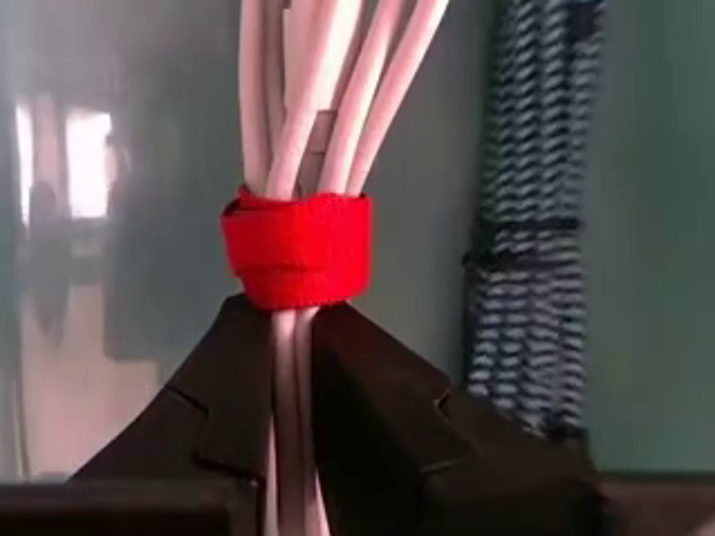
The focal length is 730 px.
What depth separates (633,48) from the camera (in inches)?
4.79

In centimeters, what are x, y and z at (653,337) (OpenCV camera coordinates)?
(4.8, 1.1, 13.0)

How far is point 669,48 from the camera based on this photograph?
118mm

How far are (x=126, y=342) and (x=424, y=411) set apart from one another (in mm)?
62

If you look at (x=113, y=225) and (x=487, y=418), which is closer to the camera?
(x=487, y=418)

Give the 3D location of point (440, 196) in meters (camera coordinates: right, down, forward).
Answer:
(0.013, -0.012, 0.126)

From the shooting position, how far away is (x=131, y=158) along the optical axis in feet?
0.364

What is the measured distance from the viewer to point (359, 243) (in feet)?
0.318

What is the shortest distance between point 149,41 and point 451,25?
49mm

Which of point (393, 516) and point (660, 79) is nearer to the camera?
point (393, 516)

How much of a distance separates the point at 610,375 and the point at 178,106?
0.087 metres

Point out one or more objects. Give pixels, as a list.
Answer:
- dark braided cable (539, 149)

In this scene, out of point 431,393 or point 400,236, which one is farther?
point 400,236

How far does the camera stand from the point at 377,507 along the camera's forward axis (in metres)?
0.074

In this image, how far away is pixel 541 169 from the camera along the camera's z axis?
0.406 feet

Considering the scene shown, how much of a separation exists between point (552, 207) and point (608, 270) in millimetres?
16

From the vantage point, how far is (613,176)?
0.129m

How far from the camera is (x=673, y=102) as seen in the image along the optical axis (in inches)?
4.73
